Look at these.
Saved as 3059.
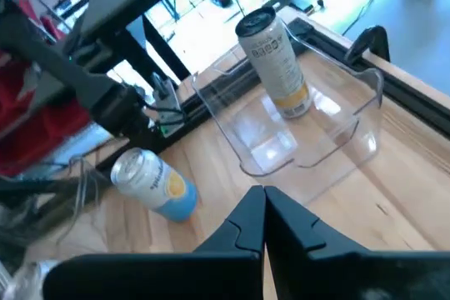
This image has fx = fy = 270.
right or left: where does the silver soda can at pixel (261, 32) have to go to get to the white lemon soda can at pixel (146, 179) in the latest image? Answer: left
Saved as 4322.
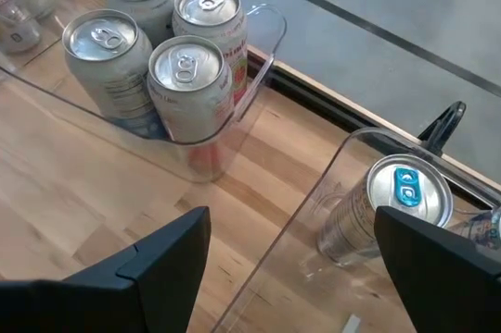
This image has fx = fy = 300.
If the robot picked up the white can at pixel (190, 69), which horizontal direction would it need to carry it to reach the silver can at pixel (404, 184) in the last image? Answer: right
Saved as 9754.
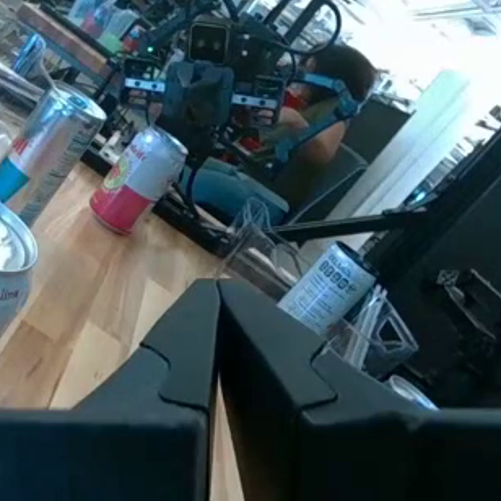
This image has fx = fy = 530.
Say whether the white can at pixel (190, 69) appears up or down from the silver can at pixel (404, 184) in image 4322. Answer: up
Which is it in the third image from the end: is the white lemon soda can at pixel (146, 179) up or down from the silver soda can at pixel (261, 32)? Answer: down
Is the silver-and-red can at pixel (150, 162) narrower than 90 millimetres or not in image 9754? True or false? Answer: True
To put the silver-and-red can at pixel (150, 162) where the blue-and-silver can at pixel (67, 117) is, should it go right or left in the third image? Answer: left
